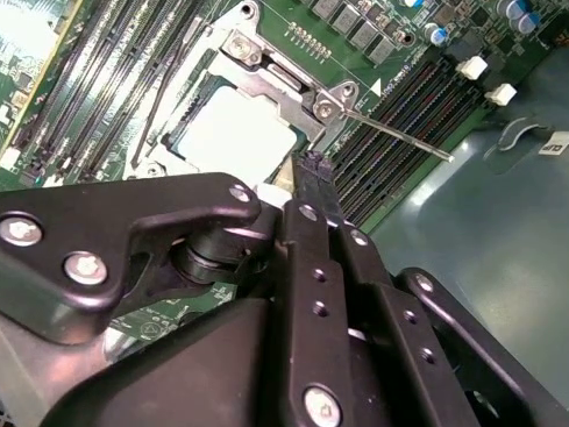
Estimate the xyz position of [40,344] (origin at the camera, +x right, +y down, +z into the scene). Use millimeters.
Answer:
(-36, 20, 67)

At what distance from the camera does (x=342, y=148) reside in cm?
22.2

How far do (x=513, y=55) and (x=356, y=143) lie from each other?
79 millimetres

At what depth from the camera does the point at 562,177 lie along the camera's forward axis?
0.179m

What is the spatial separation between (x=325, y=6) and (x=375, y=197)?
3.86 inches

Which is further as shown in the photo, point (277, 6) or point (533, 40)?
point (533, 40)

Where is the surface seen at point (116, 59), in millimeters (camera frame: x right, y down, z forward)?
(-69, -63, 186)

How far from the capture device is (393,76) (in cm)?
20.6

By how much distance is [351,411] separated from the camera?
0.067m

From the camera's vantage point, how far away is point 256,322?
0.086 meters

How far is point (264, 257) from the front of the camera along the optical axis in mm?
113

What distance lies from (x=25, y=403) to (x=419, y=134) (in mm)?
198

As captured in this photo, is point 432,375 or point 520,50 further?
point 520,50

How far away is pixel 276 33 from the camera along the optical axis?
0.190 metres

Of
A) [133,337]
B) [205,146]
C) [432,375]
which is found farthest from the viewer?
[133,337]

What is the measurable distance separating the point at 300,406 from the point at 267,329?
0.077 ft

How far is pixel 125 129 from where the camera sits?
20.3 centimetres

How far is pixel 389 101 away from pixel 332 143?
32 millimetres

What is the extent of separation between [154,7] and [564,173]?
17.2 centimetres

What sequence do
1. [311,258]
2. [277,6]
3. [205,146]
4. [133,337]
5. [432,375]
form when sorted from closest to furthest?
1. [432,375]
2. [311,258]
3. [277,6]
4. [205,146]
5. [133,337]

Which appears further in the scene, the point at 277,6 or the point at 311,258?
the point at 277,6

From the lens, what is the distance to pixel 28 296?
0.212ft

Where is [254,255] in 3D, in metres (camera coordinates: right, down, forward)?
(-0.007, 0.010, 0.113)
